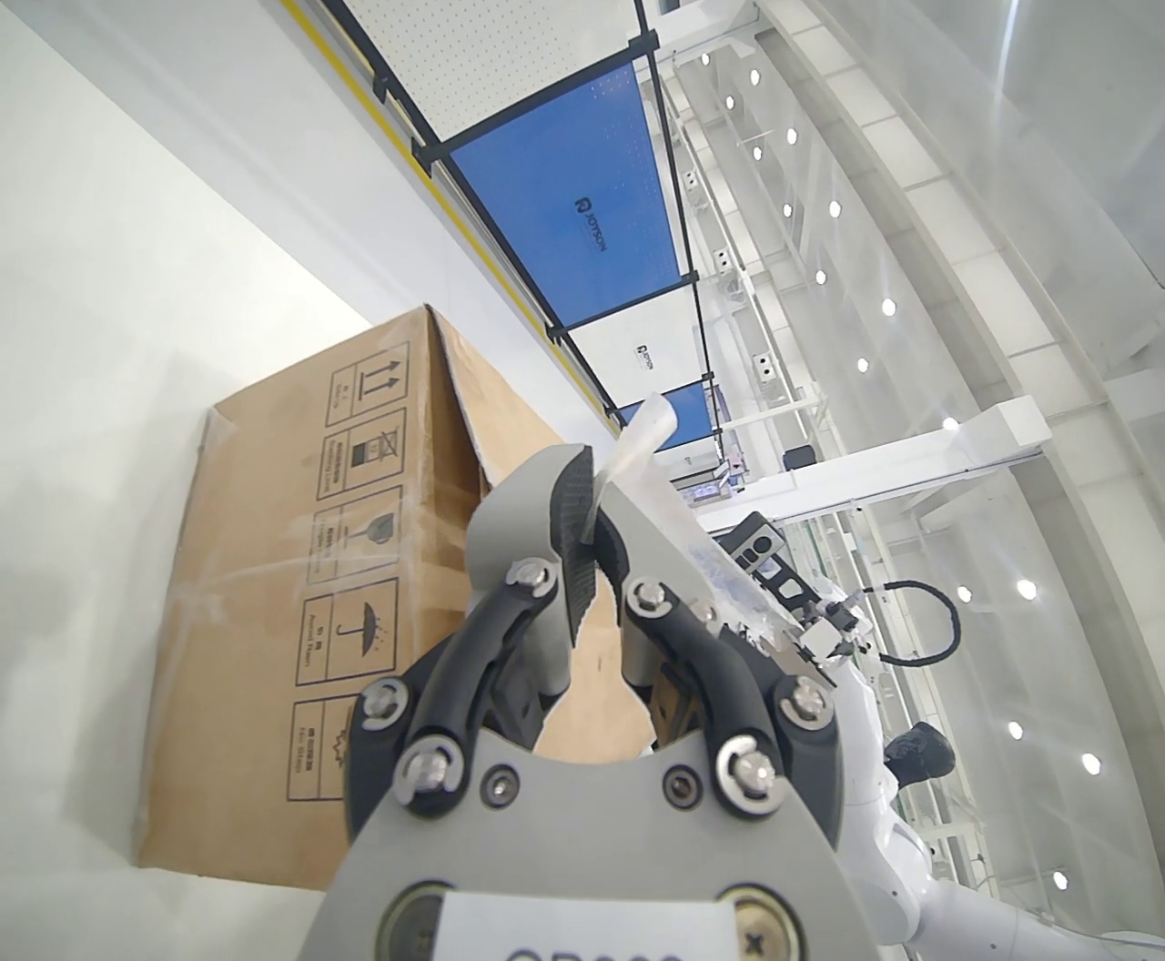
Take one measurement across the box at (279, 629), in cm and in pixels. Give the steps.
True span ≈ 26.4 cm
Edges: (156, 866), (441, 320)
Apparent span = √((441 − 156)² + (866 − 320)²) = 616 px
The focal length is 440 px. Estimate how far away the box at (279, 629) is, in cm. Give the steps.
Depth = focal length × true span ÷ apparent span = 440 × 26.4 ÷ 616 = 18.9 cm
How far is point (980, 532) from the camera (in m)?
7.473
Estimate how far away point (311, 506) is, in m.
0.190
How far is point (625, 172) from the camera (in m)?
2.206
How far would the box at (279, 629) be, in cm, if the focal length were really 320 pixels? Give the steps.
Depth = focal length × true span ÷ apparent span = 320 × 26.4 ÷ 616 = 13.7 cm
